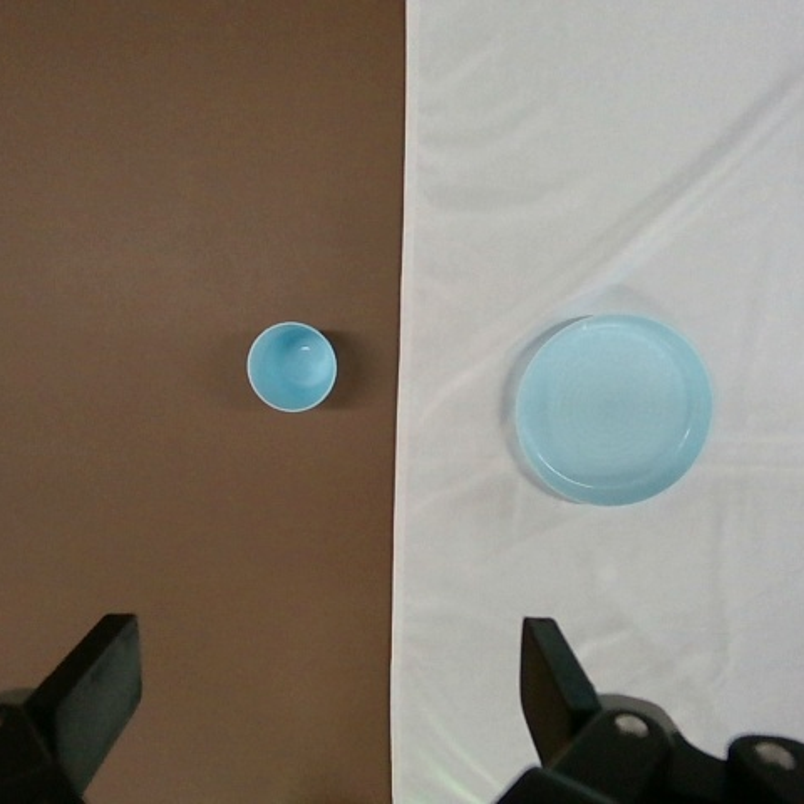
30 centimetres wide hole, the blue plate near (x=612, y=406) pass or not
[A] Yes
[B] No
A
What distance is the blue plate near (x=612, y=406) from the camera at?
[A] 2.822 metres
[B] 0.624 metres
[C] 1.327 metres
B
